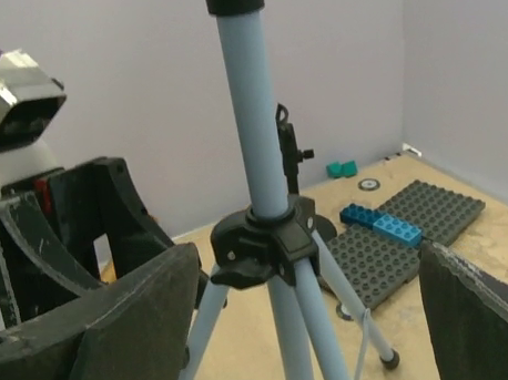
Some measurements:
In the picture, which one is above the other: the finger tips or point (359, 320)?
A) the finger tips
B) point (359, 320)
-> A
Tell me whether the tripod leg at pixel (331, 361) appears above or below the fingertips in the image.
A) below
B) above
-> A
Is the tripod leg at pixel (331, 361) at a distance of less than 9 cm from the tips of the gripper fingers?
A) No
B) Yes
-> A
